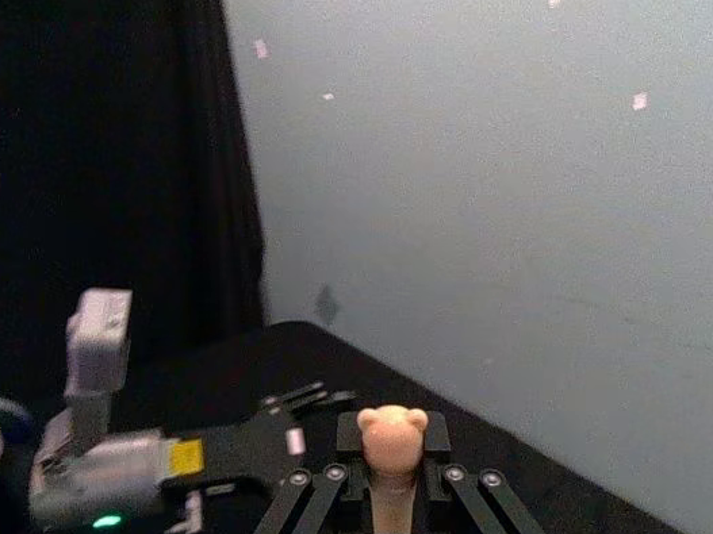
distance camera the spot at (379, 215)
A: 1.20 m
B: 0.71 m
B
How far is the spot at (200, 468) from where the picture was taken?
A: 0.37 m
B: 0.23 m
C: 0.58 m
A
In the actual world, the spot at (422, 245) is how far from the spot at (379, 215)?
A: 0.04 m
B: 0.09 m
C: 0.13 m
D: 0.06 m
B
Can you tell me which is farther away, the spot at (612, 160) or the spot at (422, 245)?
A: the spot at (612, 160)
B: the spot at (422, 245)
B
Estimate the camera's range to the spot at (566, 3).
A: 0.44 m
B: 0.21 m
A
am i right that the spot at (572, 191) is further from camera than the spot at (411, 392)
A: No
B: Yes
A
